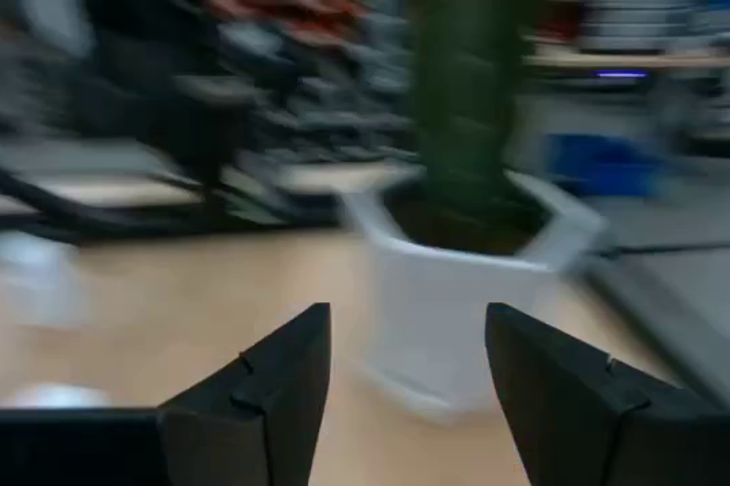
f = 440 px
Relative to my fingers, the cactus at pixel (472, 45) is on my right.
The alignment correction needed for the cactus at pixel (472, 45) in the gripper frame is 3.8 cm right and 7.1 cm up.
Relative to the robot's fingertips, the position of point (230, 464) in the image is lower.
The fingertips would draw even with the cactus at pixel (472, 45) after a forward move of 12.3 cm.
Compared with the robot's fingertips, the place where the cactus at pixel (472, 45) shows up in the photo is higher.
